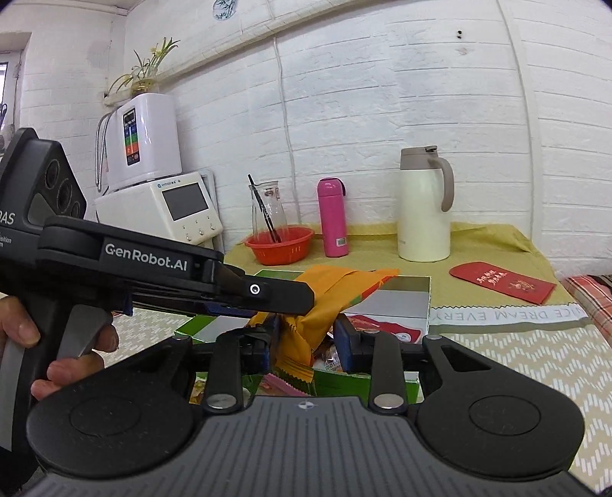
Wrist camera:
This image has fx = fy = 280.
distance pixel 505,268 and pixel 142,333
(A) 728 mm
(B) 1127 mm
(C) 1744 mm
A
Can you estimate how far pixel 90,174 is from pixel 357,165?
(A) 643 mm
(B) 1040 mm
B
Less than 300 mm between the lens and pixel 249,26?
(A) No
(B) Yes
A
